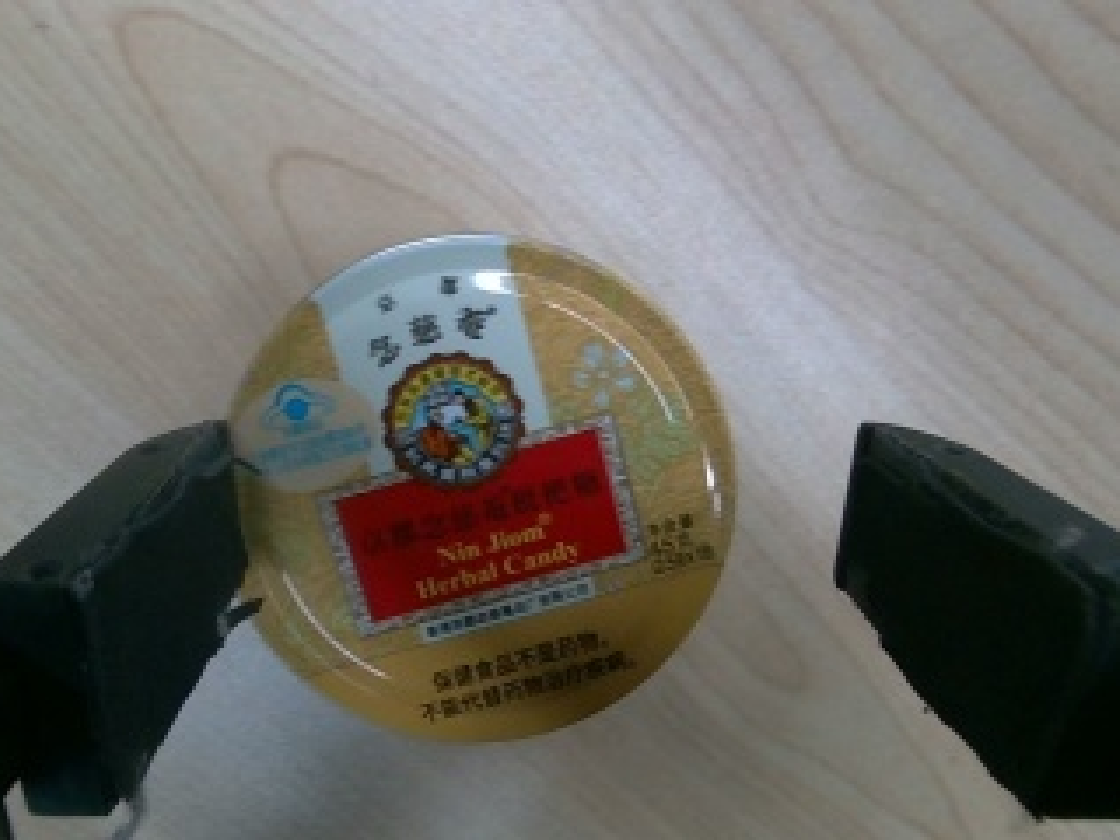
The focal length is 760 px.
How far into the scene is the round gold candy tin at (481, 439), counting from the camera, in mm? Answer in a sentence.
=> In this image, the depth of the round gold candy tin at (481, 439) is roughly 82 millimetres.
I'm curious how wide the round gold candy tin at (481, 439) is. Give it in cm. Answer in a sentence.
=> From the image, the width of the round gold candy tin at (481, 439) is estimated at 5.5 centimetres.
